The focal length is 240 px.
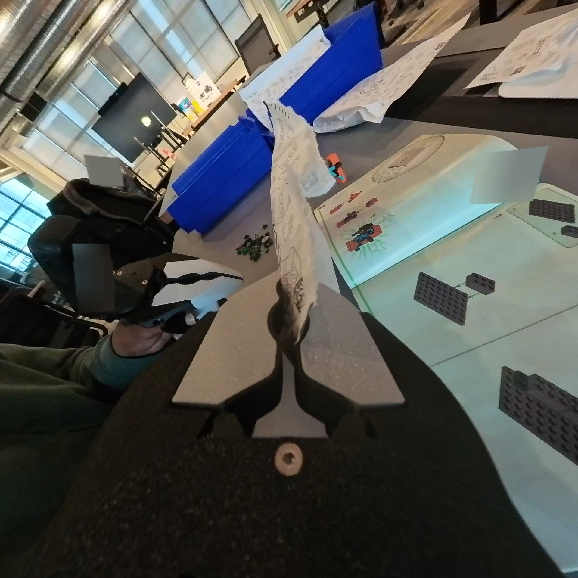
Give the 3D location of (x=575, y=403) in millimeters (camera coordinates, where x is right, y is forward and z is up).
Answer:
(153, 130, -61)

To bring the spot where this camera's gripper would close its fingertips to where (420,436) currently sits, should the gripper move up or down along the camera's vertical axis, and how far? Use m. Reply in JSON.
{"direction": "down", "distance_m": 0.043}

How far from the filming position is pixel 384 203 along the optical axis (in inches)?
10.25

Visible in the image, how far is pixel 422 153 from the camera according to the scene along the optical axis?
11.13 inches

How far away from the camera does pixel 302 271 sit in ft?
0.285

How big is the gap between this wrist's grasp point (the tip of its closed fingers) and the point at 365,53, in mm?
625

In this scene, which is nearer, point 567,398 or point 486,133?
point 567,398

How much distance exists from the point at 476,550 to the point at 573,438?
0.483 feet

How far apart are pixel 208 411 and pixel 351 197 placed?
327 millimetres

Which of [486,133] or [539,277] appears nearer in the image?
[539,277]

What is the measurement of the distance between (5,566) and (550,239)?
0.486 meters

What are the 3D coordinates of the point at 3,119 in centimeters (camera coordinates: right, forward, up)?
(-518.3, 440.6, 308.2)

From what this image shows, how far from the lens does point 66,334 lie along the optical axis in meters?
1.447

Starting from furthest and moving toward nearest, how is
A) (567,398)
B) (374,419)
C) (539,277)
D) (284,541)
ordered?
(539,277) → (567,398) → (374,419) → (284,541)

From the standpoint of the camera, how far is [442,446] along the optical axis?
0.181ft

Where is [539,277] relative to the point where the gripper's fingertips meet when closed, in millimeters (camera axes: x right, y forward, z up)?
(173, 24, 0)

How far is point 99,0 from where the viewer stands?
427.3cm

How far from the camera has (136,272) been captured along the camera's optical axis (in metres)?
0.273

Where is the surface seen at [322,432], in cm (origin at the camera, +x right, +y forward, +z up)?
(2.8, 19.9, -11.7)

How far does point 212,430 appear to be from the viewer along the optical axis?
59 millimetres

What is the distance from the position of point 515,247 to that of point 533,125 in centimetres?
15.5

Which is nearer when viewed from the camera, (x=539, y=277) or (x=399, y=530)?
(x=399, y=530)

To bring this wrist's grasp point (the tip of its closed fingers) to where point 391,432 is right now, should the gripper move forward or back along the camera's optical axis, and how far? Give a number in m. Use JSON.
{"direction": "back", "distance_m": 0.086}

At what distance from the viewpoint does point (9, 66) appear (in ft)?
12.369

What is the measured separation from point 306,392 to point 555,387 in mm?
161

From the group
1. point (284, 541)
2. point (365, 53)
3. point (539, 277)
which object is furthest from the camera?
point (365, 53)

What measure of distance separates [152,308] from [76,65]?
25.749 feet
